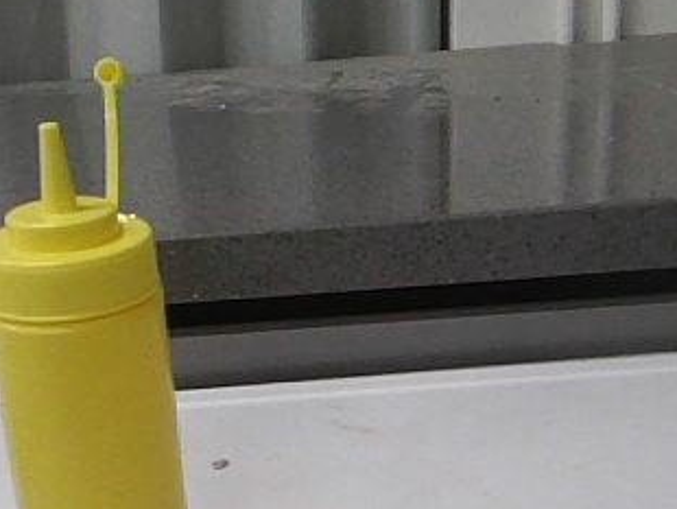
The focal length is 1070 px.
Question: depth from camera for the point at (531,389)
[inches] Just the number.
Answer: 22.7

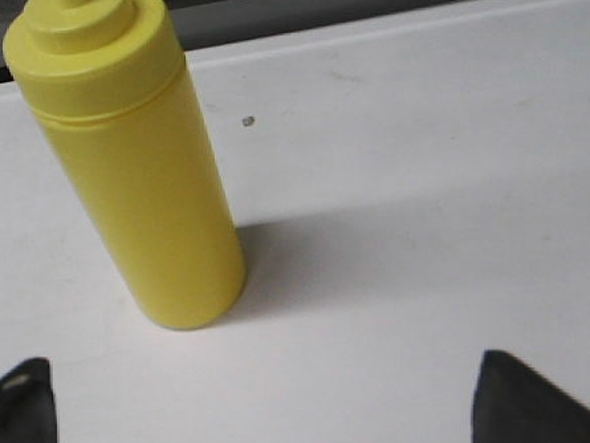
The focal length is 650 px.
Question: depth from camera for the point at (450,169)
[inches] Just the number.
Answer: 15.0

